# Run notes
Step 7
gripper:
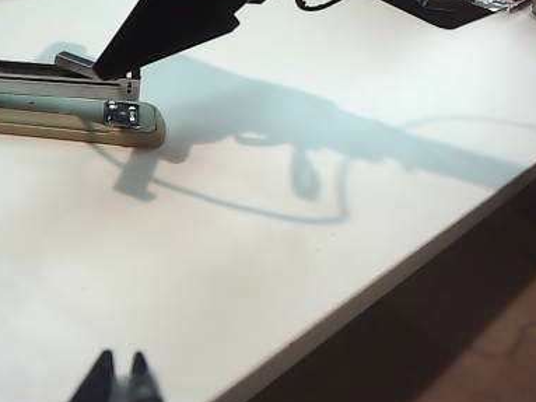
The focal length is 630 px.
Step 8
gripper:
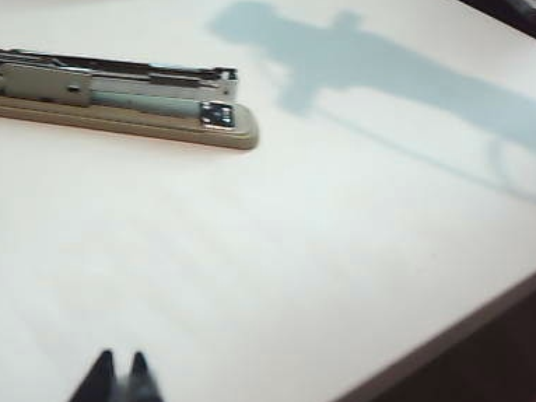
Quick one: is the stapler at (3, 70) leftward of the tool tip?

Yes.

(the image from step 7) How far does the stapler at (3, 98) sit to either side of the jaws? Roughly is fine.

Left: 10cm.

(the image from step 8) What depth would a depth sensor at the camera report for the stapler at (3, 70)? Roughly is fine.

About 36cm.

